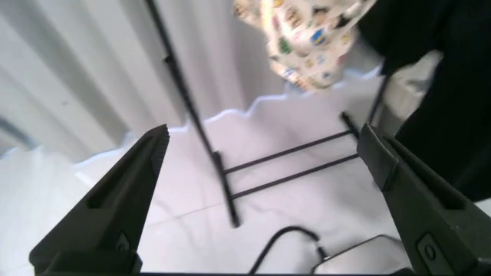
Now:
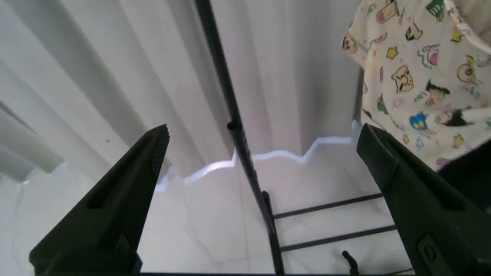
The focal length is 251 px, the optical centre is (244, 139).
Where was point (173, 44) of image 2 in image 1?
[114, 11]
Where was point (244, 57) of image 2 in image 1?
[183, 24]
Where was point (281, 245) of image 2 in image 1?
[232, 193]
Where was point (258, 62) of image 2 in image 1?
[196, 29]
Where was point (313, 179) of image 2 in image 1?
[259, 137]
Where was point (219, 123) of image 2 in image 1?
[168, 91]
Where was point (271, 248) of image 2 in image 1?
[225, 197]
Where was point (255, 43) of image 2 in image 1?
[191, 10]
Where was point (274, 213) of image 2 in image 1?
[225, 169]
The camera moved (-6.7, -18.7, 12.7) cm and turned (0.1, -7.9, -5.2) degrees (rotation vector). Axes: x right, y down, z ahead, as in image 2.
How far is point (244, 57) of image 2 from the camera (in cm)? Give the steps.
Same point in image 1: (183, 24)
Lens distortion: small
Without the rotation = (183, 24) rotated by (-0.1, 7.9, 5.2) degrees = (229, 23)
Parallax in y = 23 - 57 = -34 px
Pixels from centre = 23 - 139 = -116 px
Depth = (focal length · move down - pixels from centre · move ahead) / parallax = (251 · (-18.7) - (-116) · 12.7) / (-34) = (-4693.7 - (-1473.2)) / (-34) = -3220.5 / (-34) = 94.7 cm
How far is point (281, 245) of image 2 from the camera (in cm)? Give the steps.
Same point in image 1: (232, 193)
Lens distortion: small
Without the rotation = (232, 193) rotated by (-0.1, 7.9, 5.2) degrees = (262, 194)
Parallax in y = 194 - 245 = -51 px
Pixels from centre = 194 - 139 = 55 px
Depth = (focal length · move down - pixels from centre · move ahead) / parallax = (251 · (-18.7) - 55 · 12.7) / (-51) = (-4693.7 - 698.5) / (-51) = -5392.2 / (-51) = 105.7 cm
